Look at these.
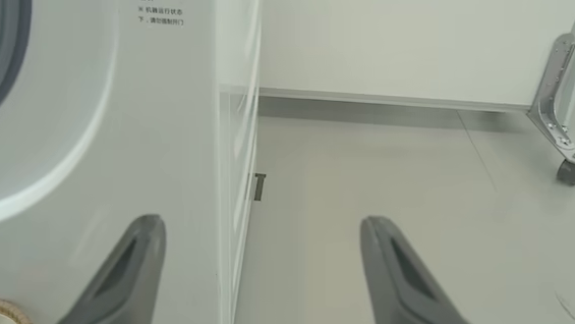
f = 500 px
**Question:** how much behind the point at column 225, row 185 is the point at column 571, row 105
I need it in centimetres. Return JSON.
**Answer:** {"result_cm": 65.6}

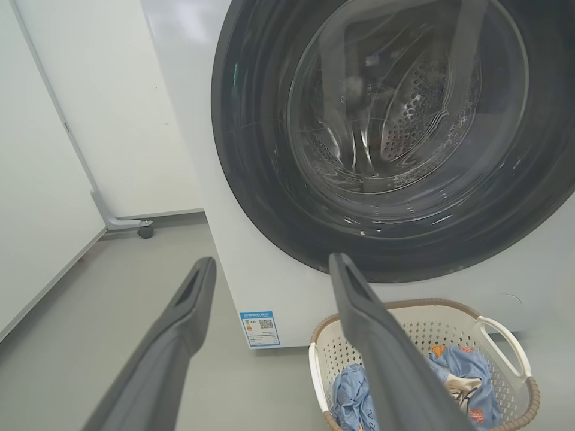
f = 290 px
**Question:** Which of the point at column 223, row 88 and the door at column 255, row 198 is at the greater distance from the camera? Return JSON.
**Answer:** {"result": "door at column 255, row 198"}

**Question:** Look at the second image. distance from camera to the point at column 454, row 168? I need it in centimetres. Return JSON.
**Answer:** {"result_cm": 45.3}

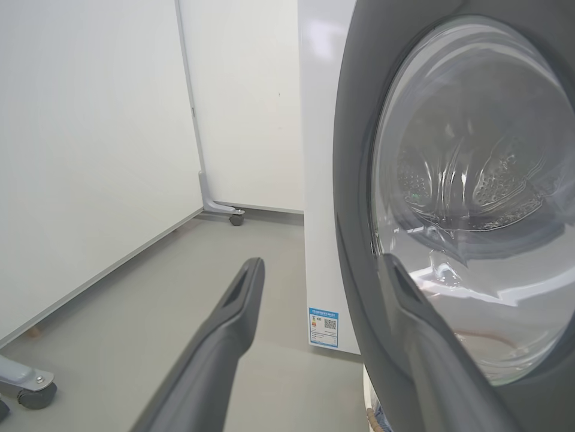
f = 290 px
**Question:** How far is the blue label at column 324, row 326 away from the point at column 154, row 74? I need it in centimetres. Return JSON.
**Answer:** {"result_cm": 92.5}

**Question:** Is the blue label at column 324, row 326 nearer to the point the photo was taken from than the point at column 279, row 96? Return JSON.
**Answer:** {"result": true}

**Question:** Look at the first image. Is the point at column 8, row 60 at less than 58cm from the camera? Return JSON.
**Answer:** {"result": true}

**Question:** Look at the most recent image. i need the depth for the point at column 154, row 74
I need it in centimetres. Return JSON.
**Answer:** {"result_cm": 97.8}

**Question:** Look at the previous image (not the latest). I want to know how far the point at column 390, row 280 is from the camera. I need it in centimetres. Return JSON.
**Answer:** {"result_cm": 48.0}

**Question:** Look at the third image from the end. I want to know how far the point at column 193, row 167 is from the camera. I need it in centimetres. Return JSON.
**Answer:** {"result_cm": 35.4}

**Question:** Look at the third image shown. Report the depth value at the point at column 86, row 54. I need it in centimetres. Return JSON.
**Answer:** {"result_cm": 76.0}

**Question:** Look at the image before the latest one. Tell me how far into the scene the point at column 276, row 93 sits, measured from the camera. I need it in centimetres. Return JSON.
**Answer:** {"result_cm": 37.1}

